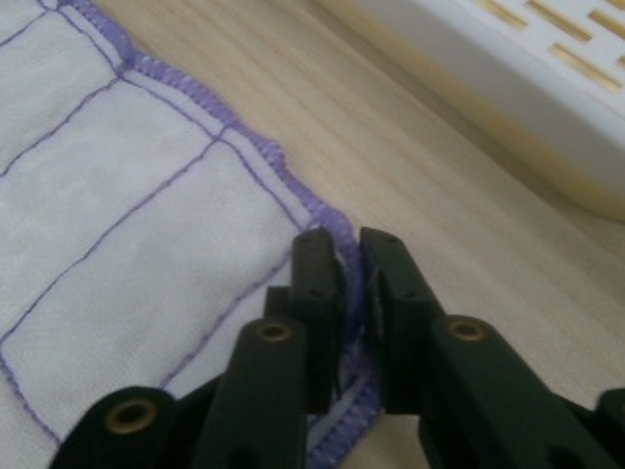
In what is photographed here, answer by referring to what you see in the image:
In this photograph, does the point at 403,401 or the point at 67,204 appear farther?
the point at 67,204

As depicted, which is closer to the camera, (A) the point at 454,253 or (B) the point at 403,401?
(B) the point at 403,401

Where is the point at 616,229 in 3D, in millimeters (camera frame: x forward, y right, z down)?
(117, 83, -1)

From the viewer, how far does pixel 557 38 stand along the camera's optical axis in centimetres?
12.4

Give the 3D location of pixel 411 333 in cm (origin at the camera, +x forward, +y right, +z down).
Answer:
(7.4, 1.7, 1.7)

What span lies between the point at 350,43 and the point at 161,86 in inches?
2.57

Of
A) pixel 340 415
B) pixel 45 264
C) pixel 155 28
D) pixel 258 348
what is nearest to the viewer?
pixel 258 348

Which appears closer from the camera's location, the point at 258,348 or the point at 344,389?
the point at 258,348

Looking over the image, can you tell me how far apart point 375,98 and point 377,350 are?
8.6cm

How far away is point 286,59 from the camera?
14.3 cm

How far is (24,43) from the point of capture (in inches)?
6.00

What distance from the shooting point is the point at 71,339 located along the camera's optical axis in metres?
0.10

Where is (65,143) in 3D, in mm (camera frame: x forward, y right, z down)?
(129, -76, -28)

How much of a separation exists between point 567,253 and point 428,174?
0.140 ft

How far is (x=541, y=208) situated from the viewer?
12.0cm

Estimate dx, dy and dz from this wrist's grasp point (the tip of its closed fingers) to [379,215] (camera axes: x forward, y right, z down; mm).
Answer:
(10, 13, -12)

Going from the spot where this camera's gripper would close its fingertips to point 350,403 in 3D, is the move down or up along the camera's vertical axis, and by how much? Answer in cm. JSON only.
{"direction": "down", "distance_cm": 2.8}

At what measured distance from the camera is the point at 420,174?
12.6 cm

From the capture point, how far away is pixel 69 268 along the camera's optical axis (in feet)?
0.34

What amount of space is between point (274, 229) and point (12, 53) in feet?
0.42

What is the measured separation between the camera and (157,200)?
0.364 feet

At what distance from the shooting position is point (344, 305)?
0.09 meters

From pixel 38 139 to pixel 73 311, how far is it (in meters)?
0.07

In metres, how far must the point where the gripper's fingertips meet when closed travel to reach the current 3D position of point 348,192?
0.02

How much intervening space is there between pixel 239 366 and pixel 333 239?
4.2cm

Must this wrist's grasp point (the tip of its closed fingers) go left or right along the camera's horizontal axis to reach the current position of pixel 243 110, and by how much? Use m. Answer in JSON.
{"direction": "left", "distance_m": 0.029}

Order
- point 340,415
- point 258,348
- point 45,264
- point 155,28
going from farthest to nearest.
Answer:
point 155,28 > point 45,264 > point 340,415 > point 258,348
